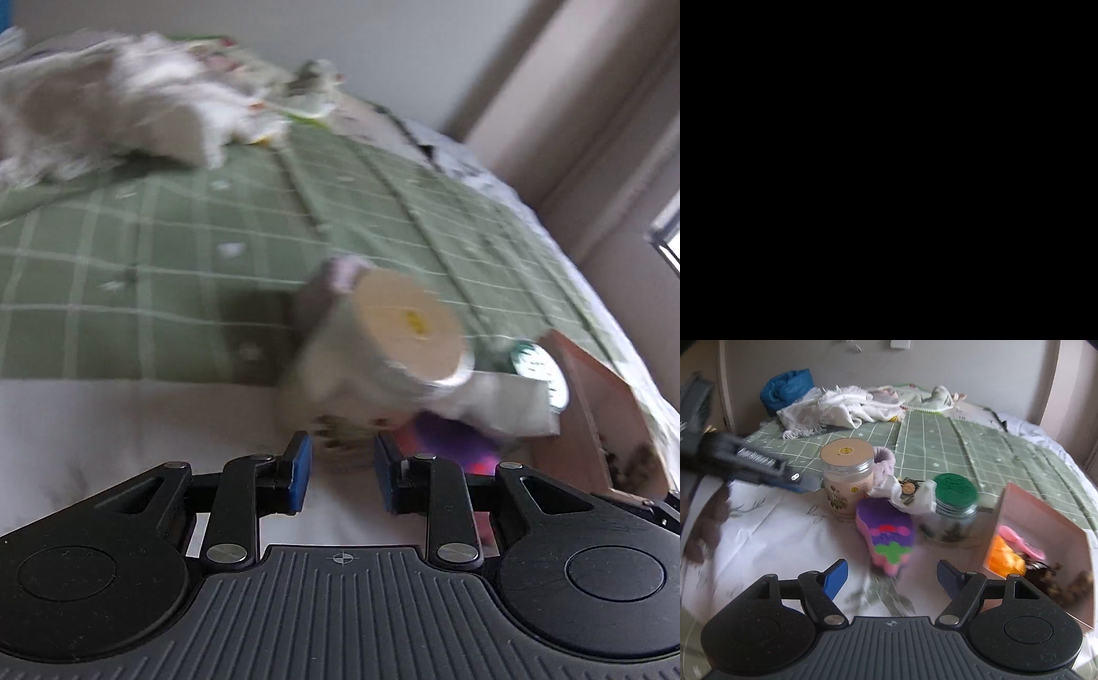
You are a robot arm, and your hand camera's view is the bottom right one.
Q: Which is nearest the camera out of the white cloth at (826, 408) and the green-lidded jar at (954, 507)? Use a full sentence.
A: Measured from the camera, the closer of the white cloth at (826, 408) and the green-lidded jar at (954, 507) is the green-lidded jar.
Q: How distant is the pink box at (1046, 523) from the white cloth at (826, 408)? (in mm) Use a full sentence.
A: The estimated distance from the pink box at (1046, 523) to the white cloth at (826, 408) is 551 millimetres.
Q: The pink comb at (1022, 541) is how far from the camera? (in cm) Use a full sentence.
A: Along the camera's viewing axis, the pink comb at (1022, 541) is 26.7 centimetres out.
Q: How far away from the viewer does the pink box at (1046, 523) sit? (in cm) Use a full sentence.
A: From the viewpoint of this photo, the pink box at (1046, 523) is 26.7 centimetres away.
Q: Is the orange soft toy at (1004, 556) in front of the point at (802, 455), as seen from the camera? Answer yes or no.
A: yes
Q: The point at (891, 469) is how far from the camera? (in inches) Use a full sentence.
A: The camera sees the point at (891, 469) at a depth of 12.9 inches.
